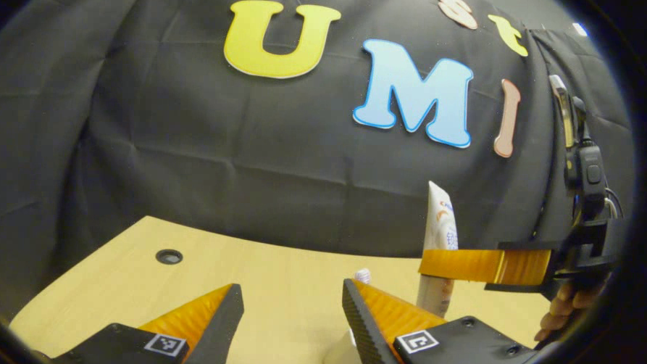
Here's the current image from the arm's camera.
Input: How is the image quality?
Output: Slightly soft, with fisheye distortion and dark corners.
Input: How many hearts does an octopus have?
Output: Three
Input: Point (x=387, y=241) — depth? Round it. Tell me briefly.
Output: Its depth is about 71 centimeters.
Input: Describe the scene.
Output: A light wooden table stands in front of a dark cloth backdrop decorated with large colourful letters. Black and orange gripper jaws reach in from the bottom, and another gripper on the right is by a white tube. A hand is partly visible at the lower right.
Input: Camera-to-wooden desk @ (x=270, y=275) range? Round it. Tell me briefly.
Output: Close to 42 centimeters.
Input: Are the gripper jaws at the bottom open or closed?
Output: The jaws at the bottom are open, with a gap between them.
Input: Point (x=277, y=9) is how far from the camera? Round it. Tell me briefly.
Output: About 55 centimeters from the camera.
